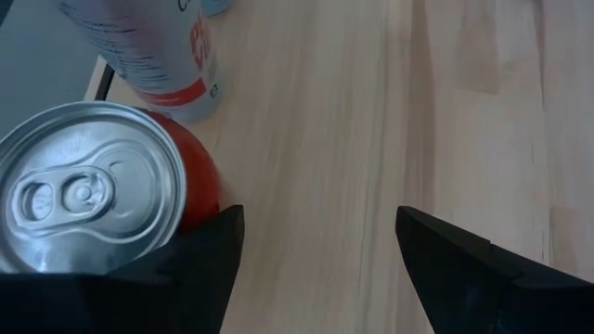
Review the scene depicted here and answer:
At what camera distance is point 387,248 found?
25.0 cm

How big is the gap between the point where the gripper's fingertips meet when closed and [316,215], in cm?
9.7

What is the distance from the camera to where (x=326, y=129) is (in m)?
0.222

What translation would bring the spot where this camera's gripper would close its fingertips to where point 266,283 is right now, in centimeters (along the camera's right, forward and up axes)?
(-3.1, 8.3, -5.4)

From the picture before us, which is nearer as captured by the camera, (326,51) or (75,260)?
(75,260)

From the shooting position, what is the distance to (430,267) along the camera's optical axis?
87mm

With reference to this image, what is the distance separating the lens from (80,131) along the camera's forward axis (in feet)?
0.279

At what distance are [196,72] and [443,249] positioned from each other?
0.147 metres

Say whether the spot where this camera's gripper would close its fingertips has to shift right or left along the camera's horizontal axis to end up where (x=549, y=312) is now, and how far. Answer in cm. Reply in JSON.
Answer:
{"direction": "right", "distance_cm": 3.4}

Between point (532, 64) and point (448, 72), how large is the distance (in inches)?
3.74

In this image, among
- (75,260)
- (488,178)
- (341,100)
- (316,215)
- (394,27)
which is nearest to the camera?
(75,260)

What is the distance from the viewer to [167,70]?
0.481 ft

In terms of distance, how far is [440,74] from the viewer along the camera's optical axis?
295mm

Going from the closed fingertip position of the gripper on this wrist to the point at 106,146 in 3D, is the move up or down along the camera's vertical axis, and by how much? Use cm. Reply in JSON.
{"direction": "up", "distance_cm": 2.6}

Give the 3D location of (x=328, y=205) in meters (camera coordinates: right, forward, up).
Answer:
(0.020, 0.208, -0.025)

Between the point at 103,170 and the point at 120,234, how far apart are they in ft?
0.059

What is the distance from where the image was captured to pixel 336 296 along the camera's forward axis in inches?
7.67

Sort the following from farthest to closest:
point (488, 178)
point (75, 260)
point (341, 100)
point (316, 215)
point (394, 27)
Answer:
point (394, 27) > point (488, 178) > point (341, 100) > point (316, 215) > point (75, 260)

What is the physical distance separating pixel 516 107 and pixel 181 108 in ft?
1.012

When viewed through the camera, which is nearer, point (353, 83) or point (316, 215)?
point (316, 215)

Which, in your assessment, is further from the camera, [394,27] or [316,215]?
[394,27]

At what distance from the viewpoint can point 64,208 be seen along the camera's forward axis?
7.7 centimetres

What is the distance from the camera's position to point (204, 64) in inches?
6.62

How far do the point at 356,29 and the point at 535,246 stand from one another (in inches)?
9.62

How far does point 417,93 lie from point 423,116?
2.4 centimetres

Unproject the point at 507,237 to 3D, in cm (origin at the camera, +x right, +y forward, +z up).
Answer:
(18.3, 26.2, -5.9)

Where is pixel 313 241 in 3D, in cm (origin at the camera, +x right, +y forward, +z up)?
(0.9, 20.2, -4.8)
